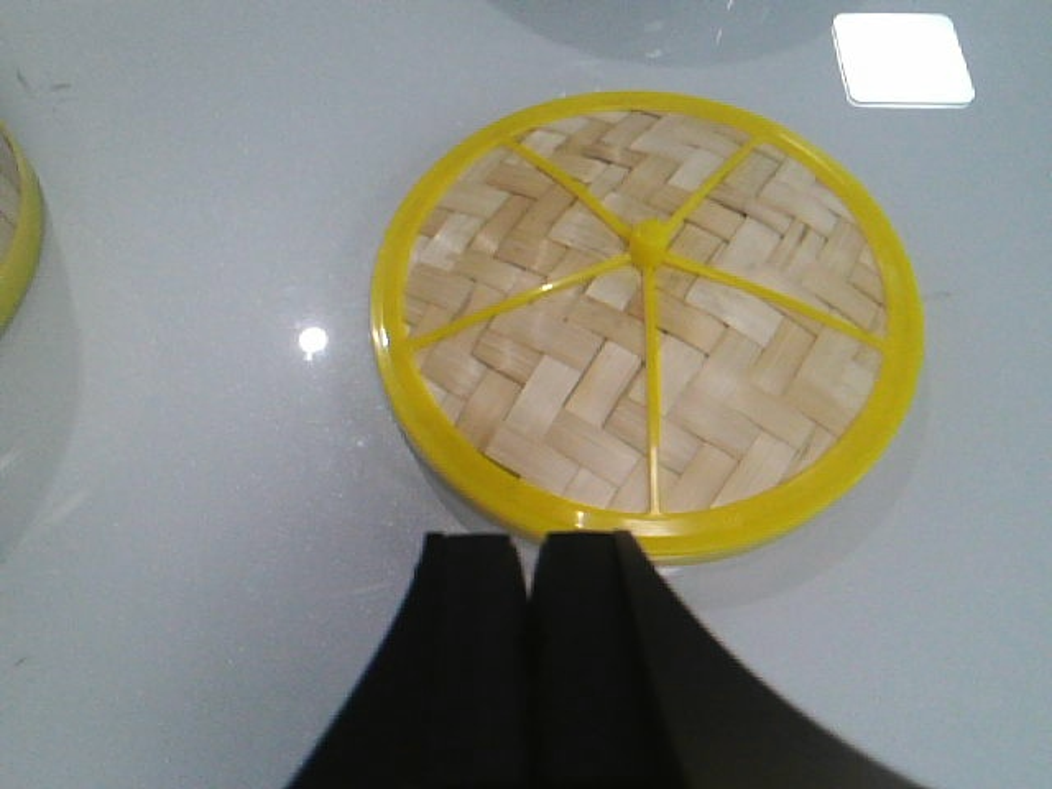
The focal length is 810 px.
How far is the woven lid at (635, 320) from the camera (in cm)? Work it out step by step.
Physical size ≈ 21.1 cm
Edge pixels: (377, 272), (915, 373)
Size in the image = √((915 − 377)² + (373 − 272)²) = 547 px
Depth = focal length × physical size / size in the image = 810 × 21.1 / 547 = 31.2 cm
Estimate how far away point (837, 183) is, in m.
0.345
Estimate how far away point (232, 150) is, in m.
0.386
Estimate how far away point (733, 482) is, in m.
0.280
